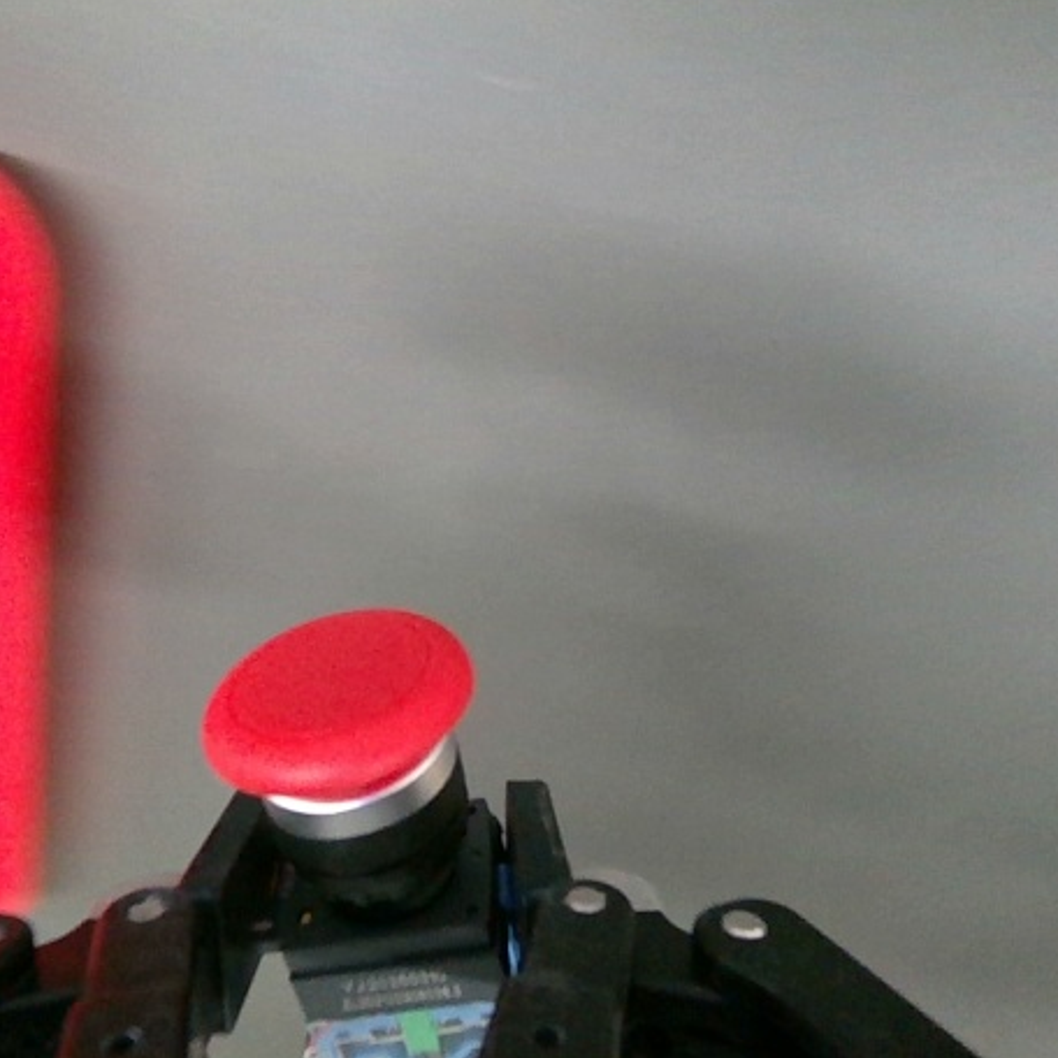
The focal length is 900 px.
Q1. will need to grip the red button, how wide is it
A1. ~3.8cm

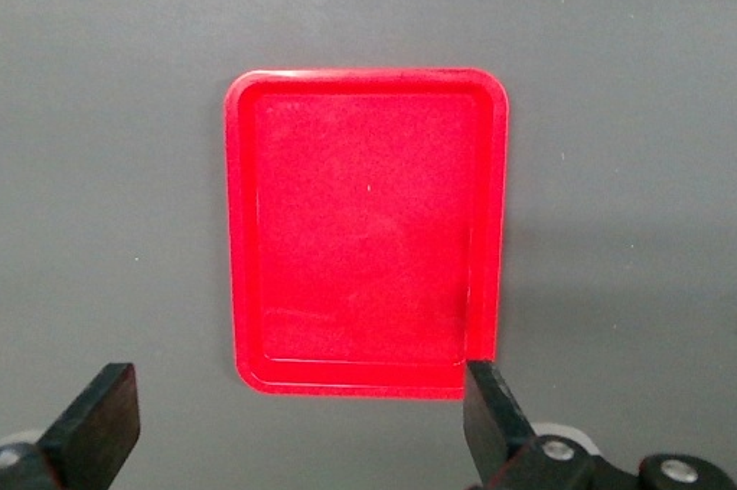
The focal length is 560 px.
Q2. will need to grip the red tray, how wide is it
A2. ~26.3cm

